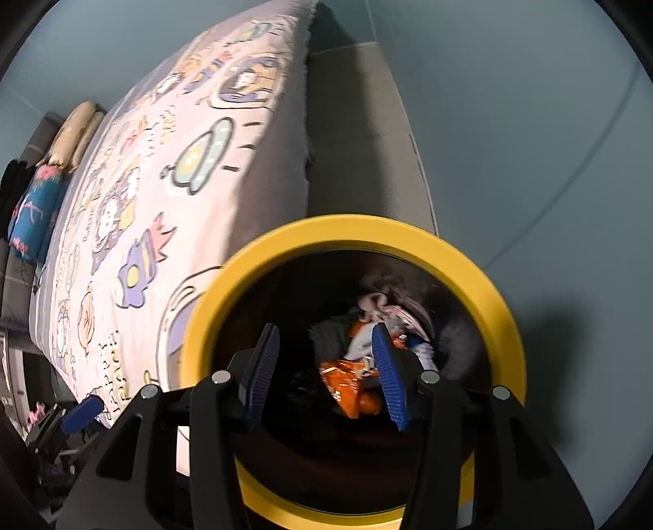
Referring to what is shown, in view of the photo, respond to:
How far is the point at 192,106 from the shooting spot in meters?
0.444

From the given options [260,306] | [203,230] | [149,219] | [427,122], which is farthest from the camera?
[427,122]

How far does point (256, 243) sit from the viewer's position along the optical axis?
0.628ft

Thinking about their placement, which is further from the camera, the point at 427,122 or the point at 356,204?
the point at 356,204

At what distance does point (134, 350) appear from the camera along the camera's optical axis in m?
0.300

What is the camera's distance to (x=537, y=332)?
180 millimetres

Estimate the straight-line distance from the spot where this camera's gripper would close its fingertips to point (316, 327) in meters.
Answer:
0.230

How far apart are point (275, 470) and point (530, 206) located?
0.356m

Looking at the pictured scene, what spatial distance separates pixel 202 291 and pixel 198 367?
0.405 feet

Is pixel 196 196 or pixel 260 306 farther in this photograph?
pixel 196 196

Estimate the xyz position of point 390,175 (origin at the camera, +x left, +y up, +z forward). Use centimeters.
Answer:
(-21.3, 29.8, 77.6)

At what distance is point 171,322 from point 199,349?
0.445 feet

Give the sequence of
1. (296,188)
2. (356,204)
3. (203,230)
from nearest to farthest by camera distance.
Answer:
1. (203,230)
2. (296,188)
3. (356,204)

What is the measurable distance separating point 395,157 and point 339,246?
0.733m

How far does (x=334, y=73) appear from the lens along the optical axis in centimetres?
102.3

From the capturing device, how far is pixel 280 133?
0.419 m

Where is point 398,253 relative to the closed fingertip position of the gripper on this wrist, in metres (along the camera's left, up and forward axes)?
(-0.050, 0.044, 0.042)

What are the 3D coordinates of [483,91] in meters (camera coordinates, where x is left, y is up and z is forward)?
(-0.193, 0.215, 0.208)

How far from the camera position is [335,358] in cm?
33.9

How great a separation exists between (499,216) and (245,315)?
319 millimetres

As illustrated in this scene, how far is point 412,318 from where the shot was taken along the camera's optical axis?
1.046ft

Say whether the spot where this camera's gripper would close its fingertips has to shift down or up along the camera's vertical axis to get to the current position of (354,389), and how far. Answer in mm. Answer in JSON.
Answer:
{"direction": "down", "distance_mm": 124}

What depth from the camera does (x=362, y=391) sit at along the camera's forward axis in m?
0.292

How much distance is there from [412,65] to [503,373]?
740 mm

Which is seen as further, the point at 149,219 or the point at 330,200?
the point at 330,200

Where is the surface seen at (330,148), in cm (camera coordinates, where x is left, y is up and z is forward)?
(-1.5, 44.1, 87.8)

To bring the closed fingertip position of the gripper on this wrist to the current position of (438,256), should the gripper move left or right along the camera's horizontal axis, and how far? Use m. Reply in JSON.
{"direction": "right", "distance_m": 0.073}
